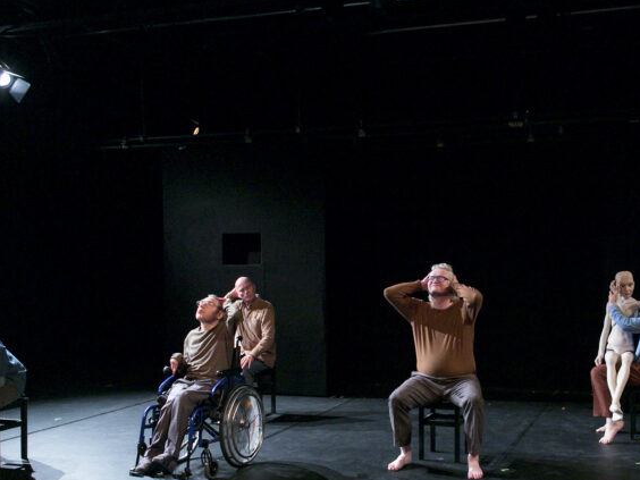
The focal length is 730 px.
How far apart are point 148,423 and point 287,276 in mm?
3576

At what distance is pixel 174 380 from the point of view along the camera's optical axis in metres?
4.97

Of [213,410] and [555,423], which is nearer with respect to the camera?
[213,410]

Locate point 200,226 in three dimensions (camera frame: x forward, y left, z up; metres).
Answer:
(8.87, 1.41, 0.15)

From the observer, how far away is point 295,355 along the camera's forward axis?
8.32 m

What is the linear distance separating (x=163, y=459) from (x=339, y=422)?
2342 mm

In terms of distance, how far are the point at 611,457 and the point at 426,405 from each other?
1.48 metres

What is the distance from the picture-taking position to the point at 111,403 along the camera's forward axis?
7785 millimetres

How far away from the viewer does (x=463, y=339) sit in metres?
5.00

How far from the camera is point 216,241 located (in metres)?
8.77

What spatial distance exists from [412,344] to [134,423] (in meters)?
3.36

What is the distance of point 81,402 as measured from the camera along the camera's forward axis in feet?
25.9

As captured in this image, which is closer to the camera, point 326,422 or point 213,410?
point 213,410

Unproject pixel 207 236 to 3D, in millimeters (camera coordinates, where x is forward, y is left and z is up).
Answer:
(8823, 1321, 26)

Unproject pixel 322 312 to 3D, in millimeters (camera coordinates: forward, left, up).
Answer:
(8154, -36, -821)

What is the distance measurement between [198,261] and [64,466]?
3.86 meters

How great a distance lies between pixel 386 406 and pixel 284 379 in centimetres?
148

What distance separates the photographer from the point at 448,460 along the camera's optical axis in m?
5.16

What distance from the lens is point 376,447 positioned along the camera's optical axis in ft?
18.3

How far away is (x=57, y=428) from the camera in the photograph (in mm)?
6598
